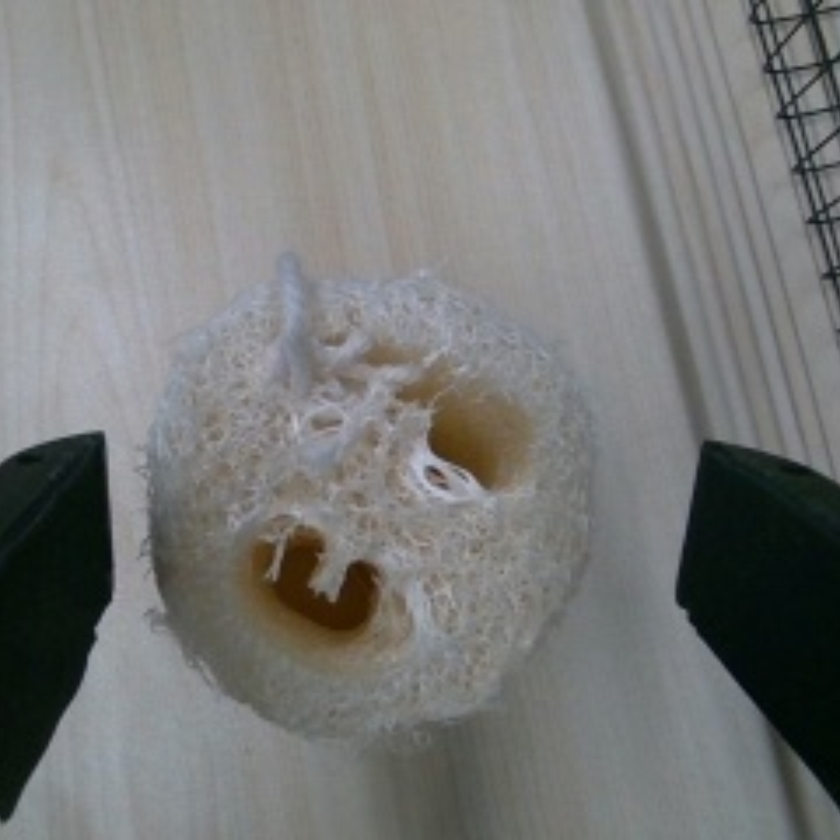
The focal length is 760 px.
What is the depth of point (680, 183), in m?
0.182
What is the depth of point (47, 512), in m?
0.079
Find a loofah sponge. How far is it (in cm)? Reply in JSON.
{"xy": [369, 442], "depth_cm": 9.9}
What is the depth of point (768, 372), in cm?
17.4
